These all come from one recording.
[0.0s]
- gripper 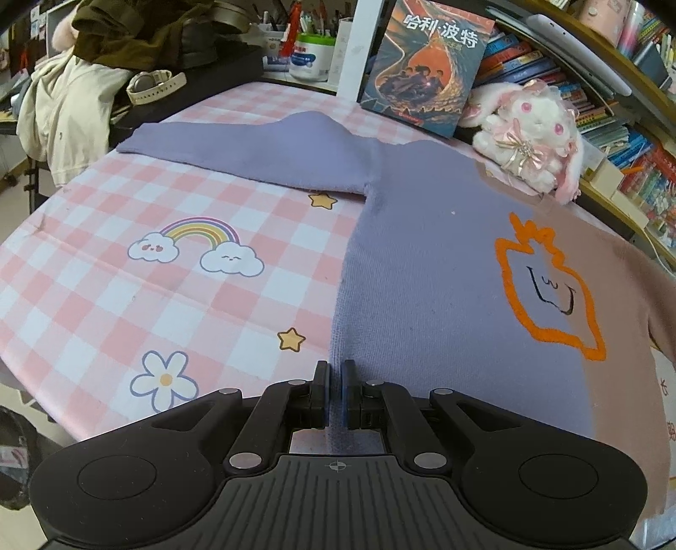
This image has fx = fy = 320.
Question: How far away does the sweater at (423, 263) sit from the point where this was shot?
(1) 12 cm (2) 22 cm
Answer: (2)

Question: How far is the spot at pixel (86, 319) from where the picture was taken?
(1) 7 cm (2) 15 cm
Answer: (2)

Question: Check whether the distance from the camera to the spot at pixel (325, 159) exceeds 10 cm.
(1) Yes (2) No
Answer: (1)

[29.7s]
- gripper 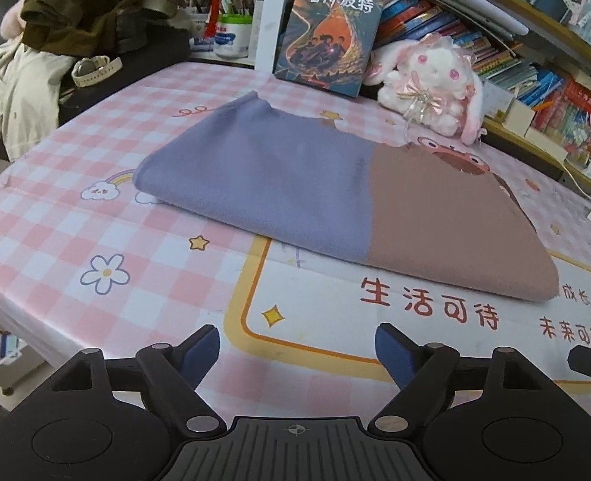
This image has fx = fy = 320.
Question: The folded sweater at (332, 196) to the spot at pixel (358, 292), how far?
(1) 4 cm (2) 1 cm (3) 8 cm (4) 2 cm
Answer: (3)

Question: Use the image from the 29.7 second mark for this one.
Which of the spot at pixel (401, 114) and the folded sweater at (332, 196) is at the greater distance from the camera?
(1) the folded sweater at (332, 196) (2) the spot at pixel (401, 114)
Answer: (2)

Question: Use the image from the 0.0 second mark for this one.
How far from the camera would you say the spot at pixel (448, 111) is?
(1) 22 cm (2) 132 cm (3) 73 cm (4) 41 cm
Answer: (4)

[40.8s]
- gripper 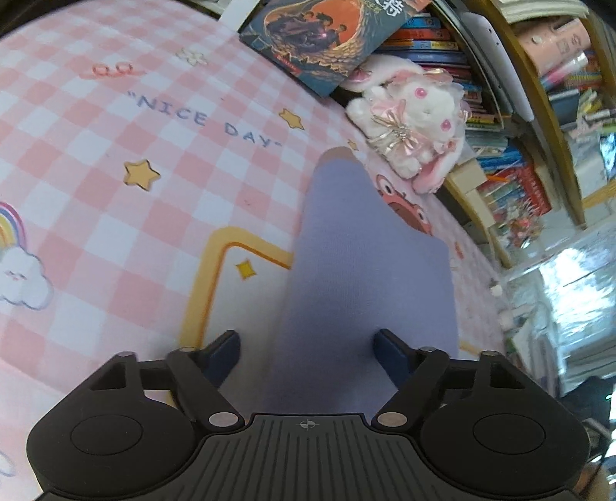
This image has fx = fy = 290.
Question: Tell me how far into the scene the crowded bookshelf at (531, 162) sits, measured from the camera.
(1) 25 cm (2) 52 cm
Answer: (2)

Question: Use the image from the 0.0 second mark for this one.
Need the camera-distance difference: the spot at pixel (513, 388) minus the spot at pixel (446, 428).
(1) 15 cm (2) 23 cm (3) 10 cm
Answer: (3)

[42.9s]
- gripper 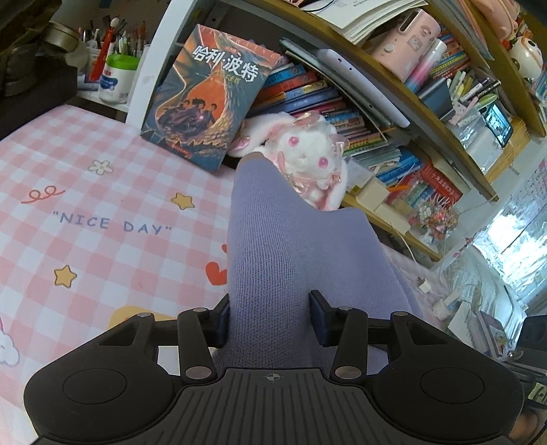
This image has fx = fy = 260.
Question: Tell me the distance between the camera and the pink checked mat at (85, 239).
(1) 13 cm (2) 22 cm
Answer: (2)

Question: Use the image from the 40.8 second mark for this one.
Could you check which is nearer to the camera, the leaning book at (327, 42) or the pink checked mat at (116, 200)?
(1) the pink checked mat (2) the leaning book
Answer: (1)

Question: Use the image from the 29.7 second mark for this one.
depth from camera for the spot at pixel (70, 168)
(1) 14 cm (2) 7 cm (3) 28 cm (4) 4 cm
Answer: (3)

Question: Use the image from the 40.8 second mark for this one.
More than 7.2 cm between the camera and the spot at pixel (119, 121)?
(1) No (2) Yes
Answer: (2)

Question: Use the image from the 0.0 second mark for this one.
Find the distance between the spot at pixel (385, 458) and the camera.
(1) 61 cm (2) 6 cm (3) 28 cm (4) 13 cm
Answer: (2)

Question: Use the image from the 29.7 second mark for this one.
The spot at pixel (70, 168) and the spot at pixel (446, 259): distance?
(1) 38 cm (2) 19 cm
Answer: (1)

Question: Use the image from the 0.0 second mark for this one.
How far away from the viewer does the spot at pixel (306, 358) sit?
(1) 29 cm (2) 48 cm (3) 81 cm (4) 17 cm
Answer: (4)

